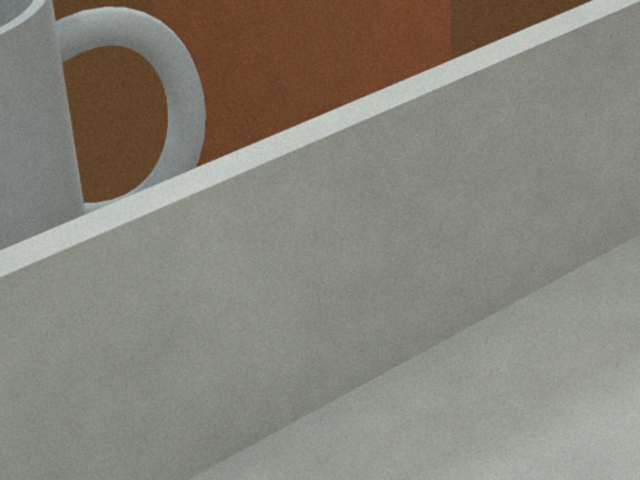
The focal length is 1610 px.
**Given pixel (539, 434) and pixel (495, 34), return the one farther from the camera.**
pixel (495, 34)

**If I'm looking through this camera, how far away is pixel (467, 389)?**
0.396 meters

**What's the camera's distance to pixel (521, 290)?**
0.427 meters

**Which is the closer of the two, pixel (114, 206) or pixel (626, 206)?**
pixel (114, 206)

